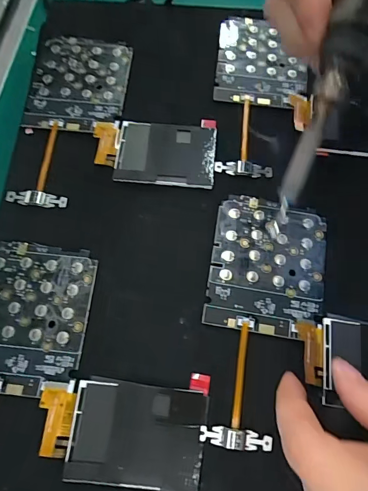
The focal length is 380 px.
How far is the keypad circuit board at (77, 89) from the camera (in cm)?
25.3
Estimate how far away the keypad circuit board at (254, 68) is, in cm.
26.2
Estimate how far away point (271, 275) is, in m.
0.206
